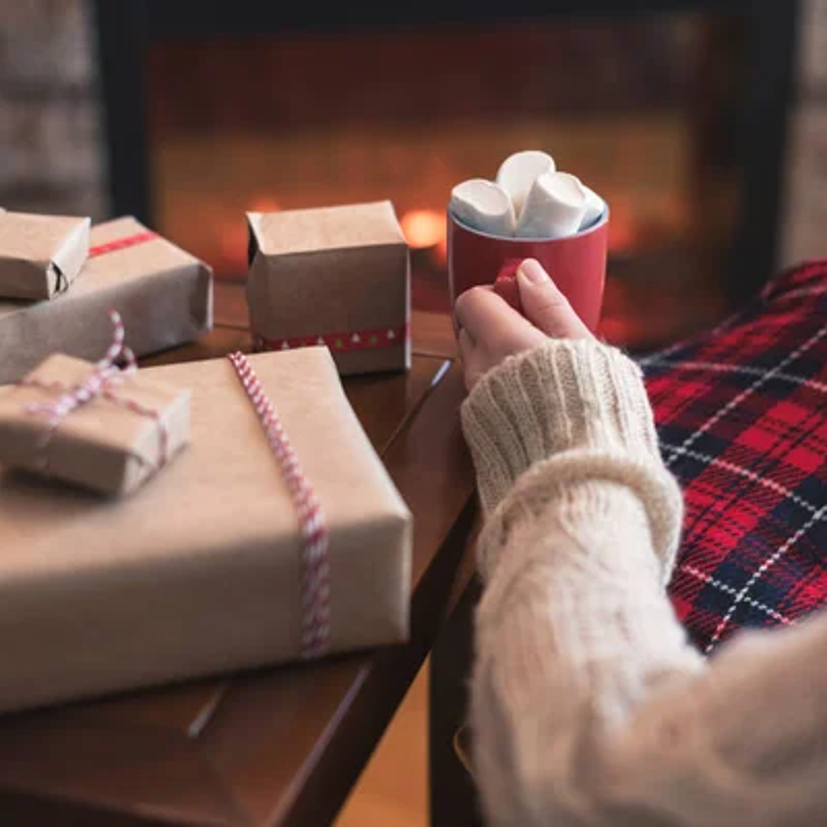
**Question:** Which sits closer to the camera, the red mug at column 548, row 253 or the spot at column 34, row 567, in this frame?
**Answer:** the spot at column 34, row 567

**Question:** Seen from the camera, which is farther off, the spot at column 364, row 263 or the kraft paper gift box at column 87, row 429?
**Answer:** the spot at column 364, row 263

**Question:** Figure out whether the spot at column 387, row 350 or the spot at column 331, row 513 is nearer the camera.
**Answer:** the spot at column 331, row 513

**Question:** How far apart are the red mug at column 548, row 253 and the kraft paper gift box at column 87, row 429 in real space, point to point?
**Answer:** 29.8 centimetres

**Question:** For this image, determine the depth of the knit sleeve cuff at column 569, row 429.
**Answer:** 100.0 centimetres

